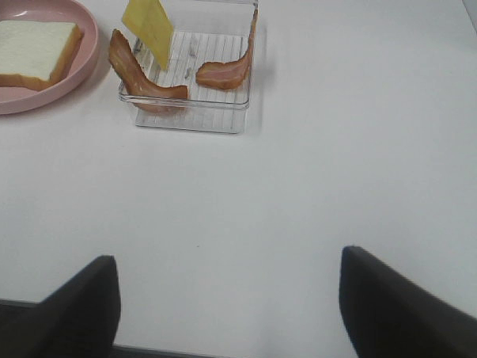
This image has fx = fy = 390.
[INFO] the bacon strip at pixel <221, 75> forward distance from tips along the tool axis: 15 in
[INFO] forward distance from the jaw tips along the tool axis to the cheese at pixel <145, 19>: 15 in
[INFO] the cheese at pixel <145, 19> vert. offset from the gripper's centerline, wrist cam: 3 in up
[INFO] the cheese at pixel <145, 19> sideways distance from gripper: 3 in left
